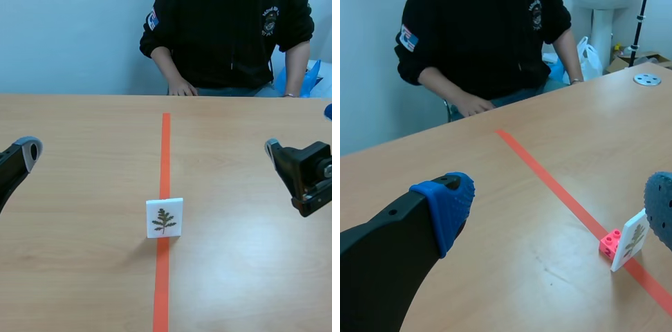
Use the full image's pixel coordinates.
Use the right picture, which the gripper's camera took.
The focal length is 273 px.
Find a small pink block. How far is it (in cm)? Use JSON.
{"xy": [610, 243], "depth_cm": 35.2}
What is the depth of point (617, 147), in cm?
54.1
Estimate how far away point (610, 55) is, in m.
2.562
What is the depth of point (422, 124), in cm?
106.2
